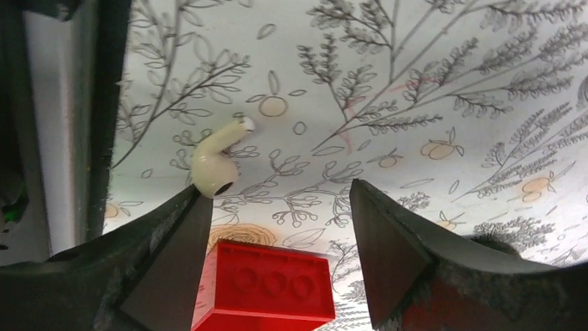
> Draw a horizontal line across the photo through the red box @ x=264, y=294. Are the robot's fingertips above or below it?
Above.
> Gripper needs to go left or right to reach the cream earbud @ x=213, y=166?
Left.
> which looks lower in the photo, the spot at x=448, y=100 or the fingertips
The fingertips.
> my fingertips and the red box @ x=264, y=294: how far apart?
2.6 inches.
